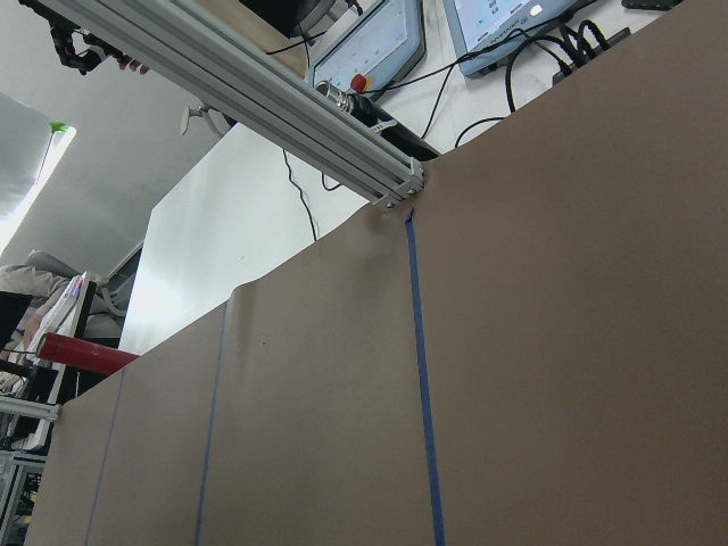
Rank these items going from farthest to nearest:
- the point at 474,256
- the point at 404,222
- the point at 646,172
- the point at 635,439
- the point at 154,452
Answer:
1. the point at 154,452
2. the point at 404,222
3. the point at 474,256
4. the point at 646,172
5. the point at 635,439

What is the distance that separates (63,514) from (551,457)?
107.8 cm

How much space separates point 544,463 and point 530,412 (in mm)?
38

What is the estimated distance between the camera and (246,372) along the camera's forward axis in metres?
0.734

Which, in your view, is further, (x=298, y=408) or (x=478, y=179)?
(x=298, y=408)

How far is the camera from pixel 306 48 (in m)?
1.107

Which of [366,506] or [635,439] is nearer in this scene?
[635,439]

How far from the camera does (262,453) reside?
0.639 m

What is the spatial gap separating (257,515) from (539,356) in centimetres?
38.7

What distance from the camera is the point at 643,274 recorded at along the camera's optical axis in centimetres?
37.7

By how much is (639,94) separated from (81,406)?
1.271m

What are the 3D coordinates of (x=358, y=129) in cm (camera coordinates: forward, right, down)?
(52.6, -0.7, -14.2)

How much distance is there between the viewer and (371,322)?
1.888ft

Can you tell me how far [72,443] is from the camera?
3.857 ft

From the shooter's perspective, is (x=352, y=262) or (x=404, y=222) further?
(x=352, y=262)

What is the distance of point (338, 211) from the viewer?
0.903 metres

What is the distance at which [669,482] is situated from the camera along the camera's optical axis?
32.0cm

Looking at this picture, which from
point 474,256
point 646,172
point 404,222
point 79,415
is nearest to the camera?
point 646,172

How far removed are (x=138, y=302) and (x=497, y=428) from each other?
4.336 ft

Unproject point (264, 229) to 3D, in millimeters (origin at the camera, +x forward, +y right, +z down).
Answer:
(1087, -209, -87)

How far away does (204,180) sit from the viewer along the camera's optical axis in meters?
1.461

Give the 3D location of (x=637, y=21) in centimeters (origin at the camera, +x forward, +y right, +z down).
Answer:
(58.3, 30.3, -27.9)

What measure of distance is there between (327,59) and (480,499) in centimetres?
92.8
